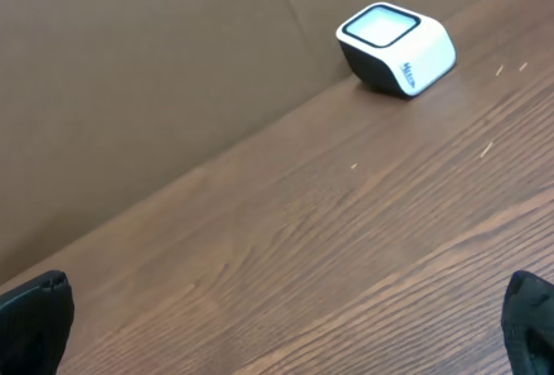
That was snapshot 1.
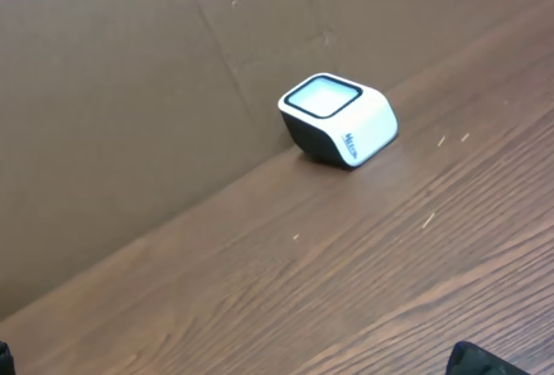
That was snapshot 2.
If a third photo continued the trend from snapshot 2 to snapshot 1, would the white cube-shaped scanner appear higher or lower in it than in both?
Higher.
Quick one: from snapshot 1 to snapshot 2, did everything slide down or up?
Down.
